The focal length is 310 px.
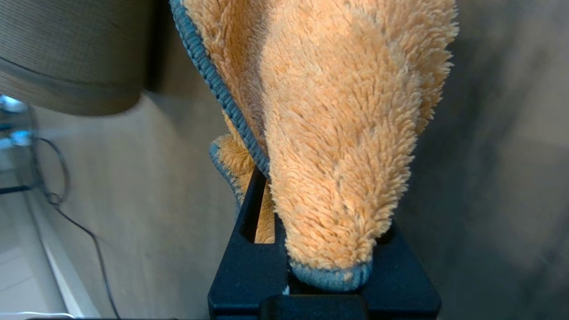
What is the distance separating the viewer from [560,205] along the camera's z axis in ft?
0.323

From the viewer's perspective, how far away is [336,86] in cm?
6.4

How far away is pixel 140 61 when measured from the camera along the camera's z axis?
0.764ft

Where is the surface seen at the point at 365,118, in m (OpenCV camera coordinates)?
(0.017, -0.009, 0.064)

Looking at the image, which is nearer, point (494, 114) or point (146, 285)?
point (494, 114)

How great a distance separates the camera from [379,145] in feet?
0.215

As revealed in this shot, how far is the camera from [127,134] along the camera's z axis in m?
0.364

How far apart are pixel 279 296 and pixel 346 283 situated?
1.5 centimetres

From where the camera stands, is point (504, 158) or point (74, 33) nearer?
point (504, 158)

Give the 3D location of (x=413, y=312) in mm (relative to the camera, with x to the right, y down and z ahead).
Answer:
(28, 33, 65)

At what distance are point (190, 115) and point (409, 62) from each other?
0.213m

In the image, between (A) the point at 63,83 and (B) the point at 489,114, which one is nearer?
(B) the point at 489,114

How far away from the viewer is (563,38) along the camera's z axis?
8.8 cm

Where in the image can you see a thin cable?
(82,227)

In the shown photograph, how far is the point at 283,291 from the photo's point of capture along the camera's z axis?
6.8 cm

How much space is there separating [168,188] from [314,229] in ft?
0.963

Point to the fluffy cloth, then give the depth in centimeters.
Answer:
(342, 129), 6.5 centimeters

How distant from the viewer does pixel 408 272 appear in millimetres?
74

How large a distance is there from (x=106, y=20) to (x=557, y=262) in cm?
25.2
